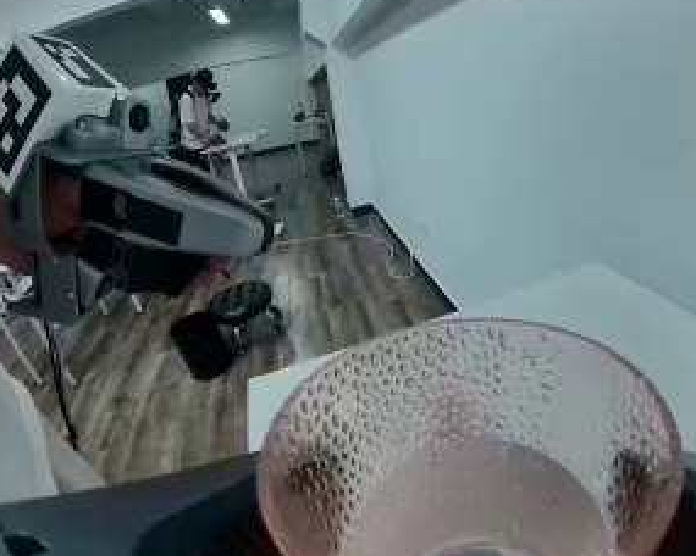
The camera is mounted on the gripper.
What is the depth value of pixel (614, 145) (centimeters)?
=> around 51.4 centimeters
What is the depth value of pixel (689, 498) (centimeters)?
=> around 4.0 centimeters
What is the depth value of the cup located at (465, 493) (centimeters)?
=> around 8.7 centimeters
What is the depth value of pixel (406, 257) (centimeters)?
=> around 255.7 centimeters
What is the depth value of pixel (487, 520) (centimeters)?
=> around 8.2 centimeters
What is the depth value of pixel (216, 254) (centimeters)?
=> around 20.1 centimeters
